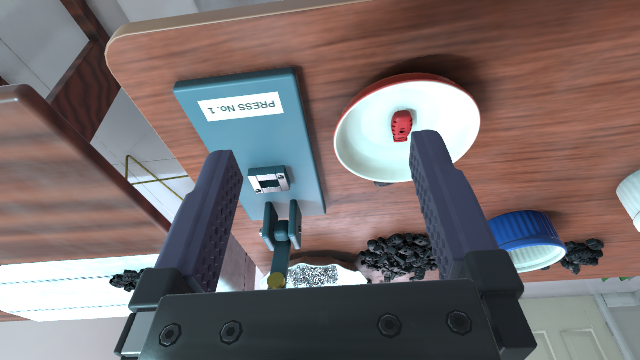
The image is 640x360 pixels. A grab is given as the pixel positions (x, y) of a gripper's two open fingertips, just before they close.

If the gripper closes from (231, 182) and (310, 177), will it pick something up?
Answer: Yes

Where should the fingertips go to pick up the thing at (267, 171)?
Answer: [[238, 185], [304, 168]]

